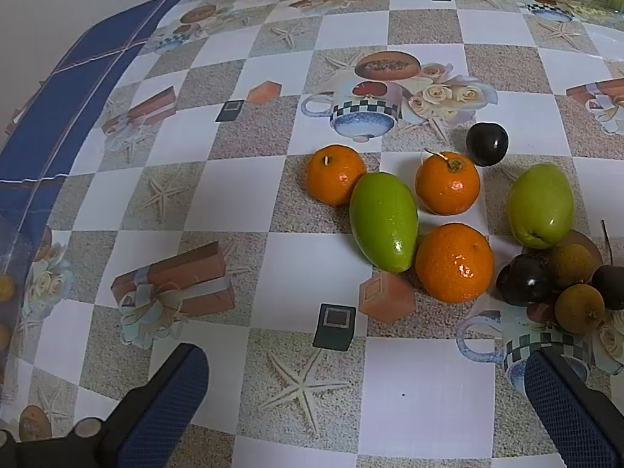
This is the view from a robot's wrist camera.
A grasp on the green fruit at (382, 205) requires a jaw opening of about 34 mm.
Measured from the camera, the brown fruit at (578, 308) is 163 mm away.
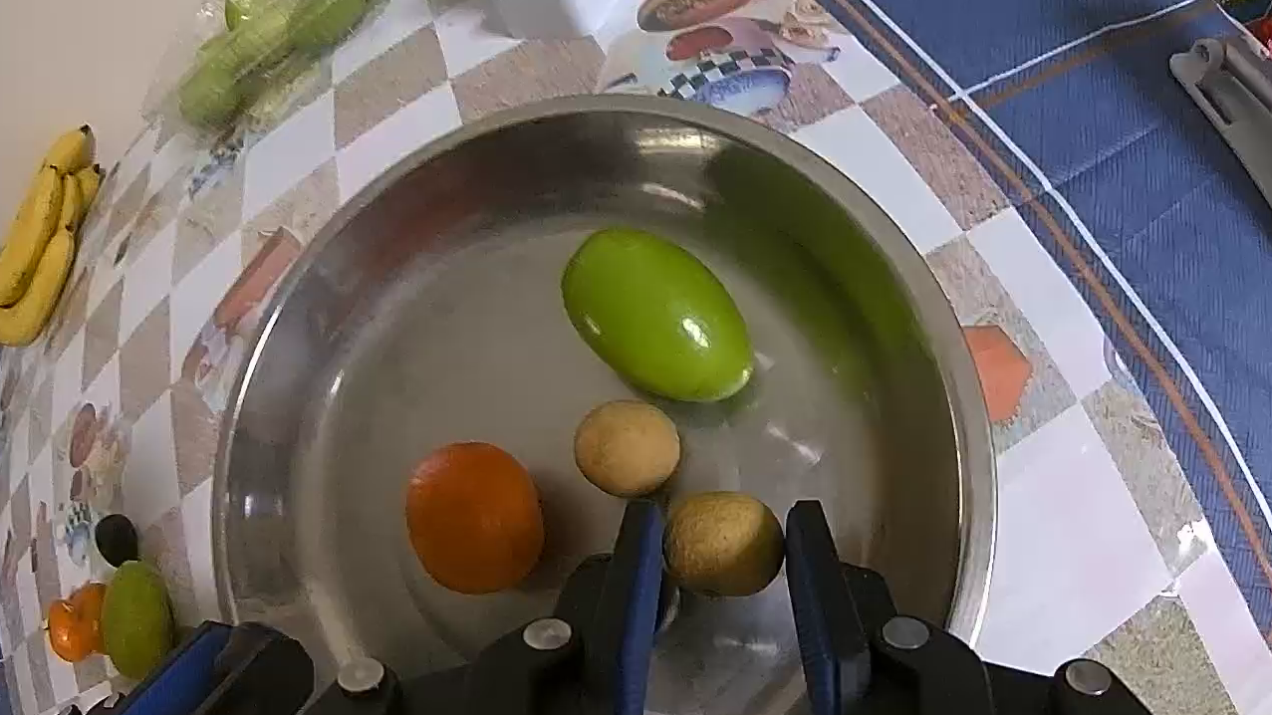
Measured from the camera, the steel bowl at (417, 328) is 191 mm away.
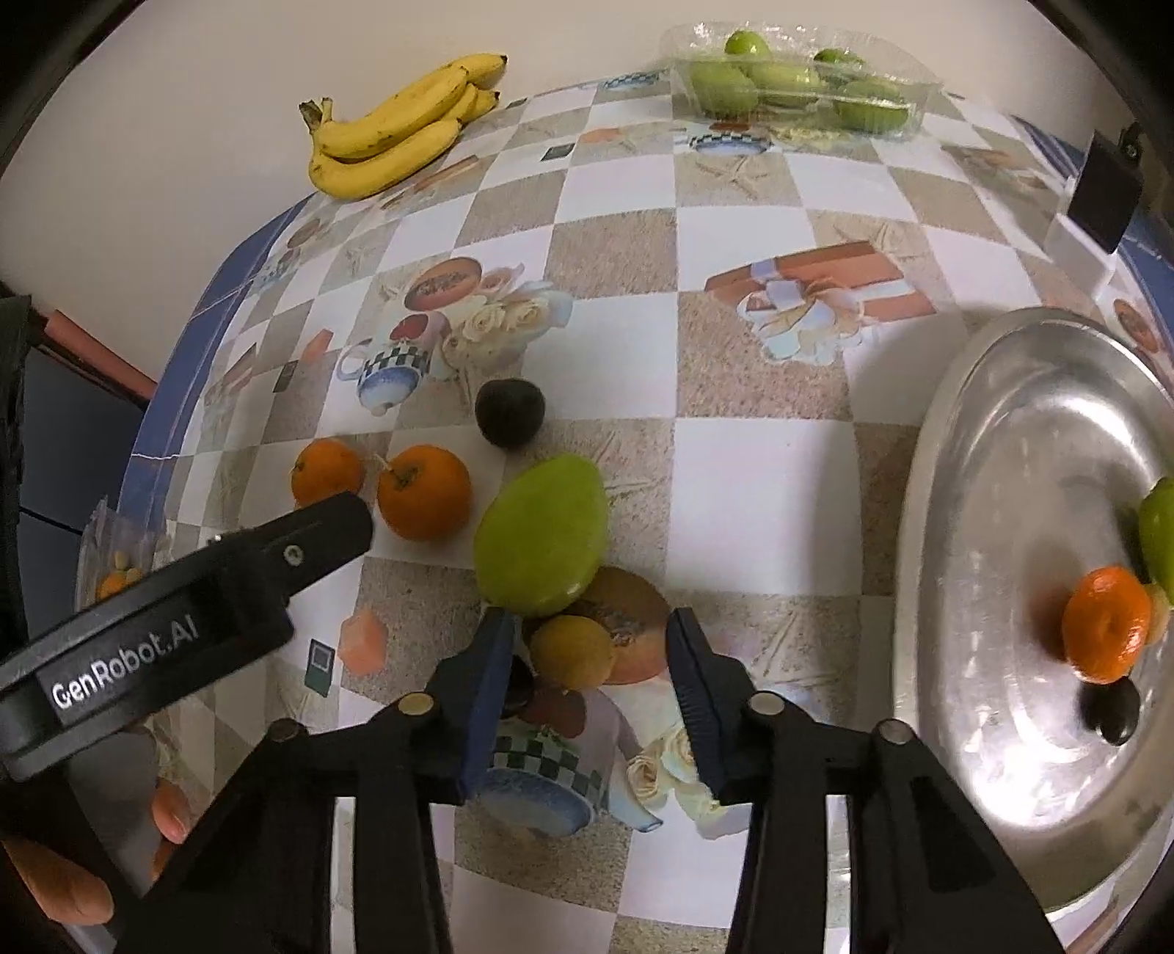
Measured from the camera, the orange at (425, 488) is 148 mm away.
